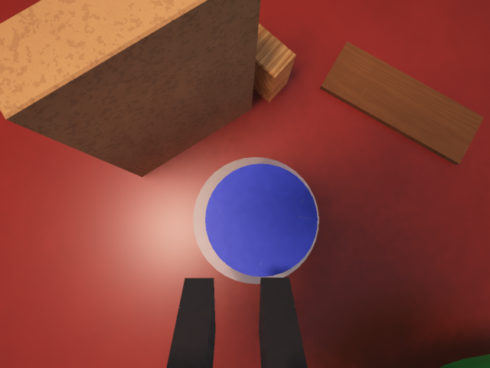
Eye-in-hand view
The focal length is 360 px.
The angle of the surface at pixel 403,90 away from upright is 90°.
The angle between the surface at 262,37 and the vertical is 90°.
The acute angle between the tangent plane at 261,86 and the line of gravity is 0°.
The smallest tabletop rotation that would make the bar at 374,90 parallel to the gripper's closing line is 30°.
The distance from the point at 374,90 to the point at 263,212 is 0.16 m.
